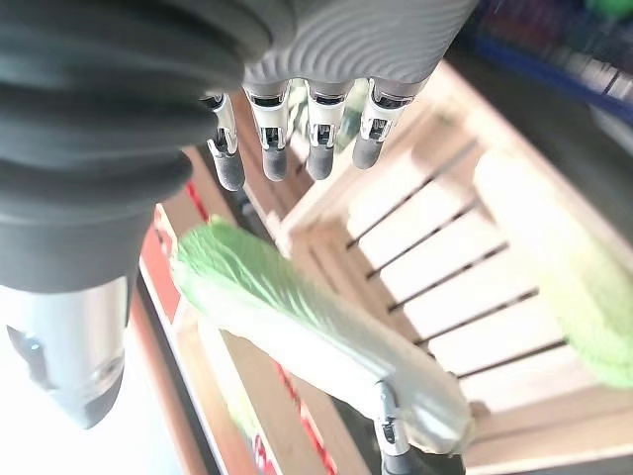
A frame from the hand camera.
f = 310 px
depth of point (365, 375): 17.6 centimetres
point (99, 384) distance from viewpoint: 7.1 centimetres
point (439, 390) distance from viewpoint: 17.6 centimetres
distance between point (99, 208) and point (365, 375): 16.2 centimetres
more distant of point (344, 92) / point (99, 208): point (344, 92)
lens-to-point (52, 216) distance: 4.9 centimetres
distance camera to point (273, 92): 12.6 centimetres
